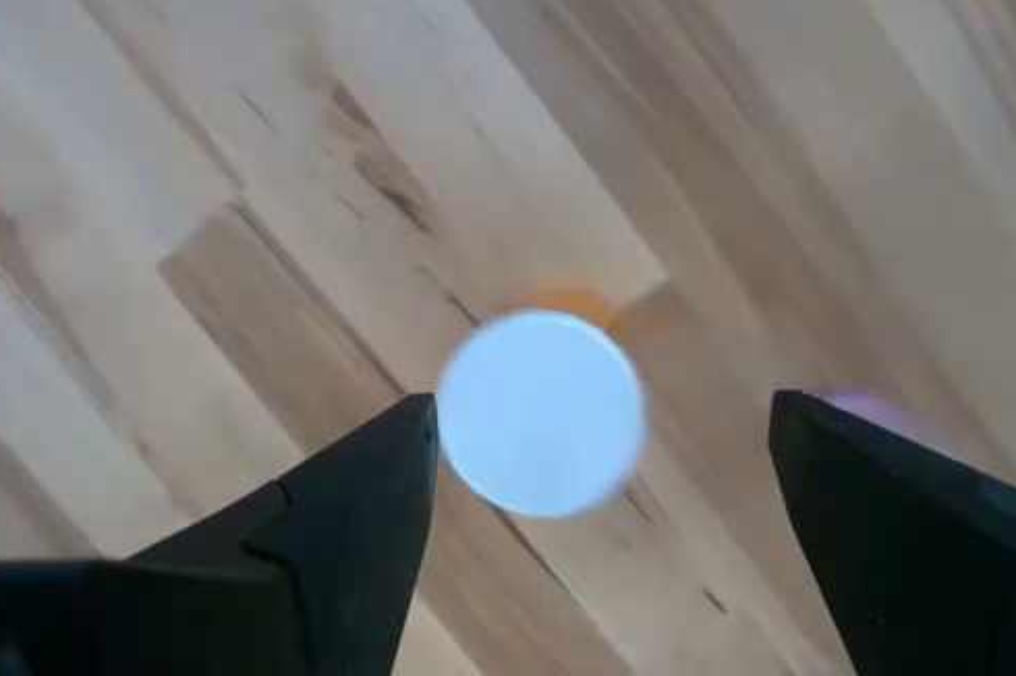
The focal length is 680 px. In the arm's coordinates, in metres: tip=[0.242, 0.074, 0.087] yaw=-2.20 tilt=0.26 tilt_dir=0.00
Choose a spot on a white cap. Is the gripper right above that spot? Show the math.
White cap: pixel (540, 399)
Where the gripper would land: (623, 386)
Offset right in the image ≈ -0.015 m
Offset up in the image ≈ -0.003 m
Image right, in the arm's axes = (cos(yaw), sin(yaw)) = (cos(-2.20), sin(-2.20)) = (-0.589, -0.808)
Image up, in the arm's axes = (-sin(yaw), cos(yaw)) = (0.808, -0.589)
Move = offset right × image right + offset up × image up = -0.015 × (-0.589, -0.808) + (-0.003) × (0.808, -0.589) = (0.006, 0.014) m
New position = tip + move = (0.242, 0.074) + (0.006, 0.014) = (0.248, 0.088) m
Length of the move = √(0.006² + 0.014²) = 0.015 m
Lined up (within 0.02 m)? 0.015 < 0.02, so yes
